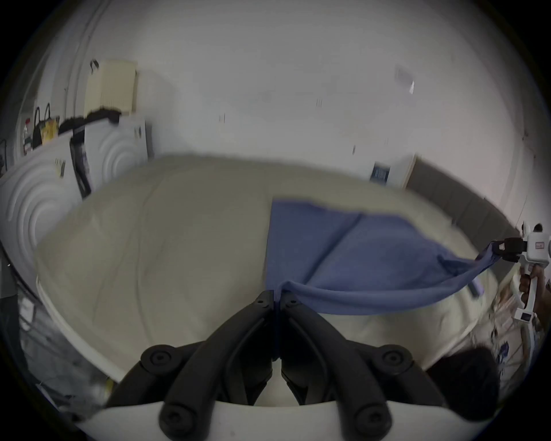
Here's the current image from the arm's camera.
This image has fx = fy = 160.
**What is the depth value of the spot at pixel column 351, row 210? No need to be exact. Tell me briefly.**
Approximately 556 millimeters.

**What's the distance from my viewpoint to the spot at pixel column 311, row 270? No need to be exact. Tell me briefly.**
Estimated at 291 millimeters.

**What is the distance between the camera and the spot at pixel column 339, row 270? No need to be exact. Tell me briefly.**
I'd say 288 millimeters.

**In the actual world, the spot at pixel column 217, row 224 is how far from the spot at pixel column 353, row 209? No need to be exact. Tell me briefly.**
Straight line: 485 millimeters.

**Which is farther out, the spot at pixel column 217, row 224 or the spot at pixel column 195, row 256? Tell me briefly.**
The spot at pixel column 217, row 224 is the more distant one.

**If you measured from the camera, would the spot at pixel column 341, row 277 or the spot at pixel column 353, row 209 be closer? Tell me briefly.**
The spot at pixel column 341, row 277, it seems.

